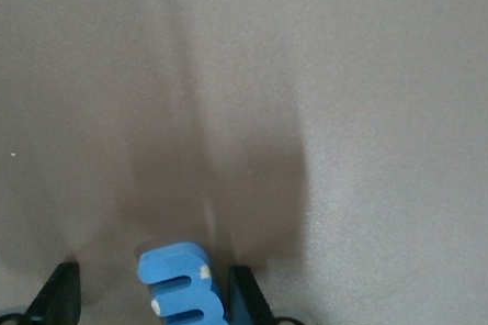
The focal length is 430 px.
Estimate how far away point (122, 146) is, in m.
0.139
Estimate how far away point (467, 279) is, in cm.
14.6
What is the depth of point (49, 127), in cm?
13.9
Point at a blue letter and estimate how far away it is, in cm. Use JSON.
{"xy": [183, 294], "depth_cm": 14.4}
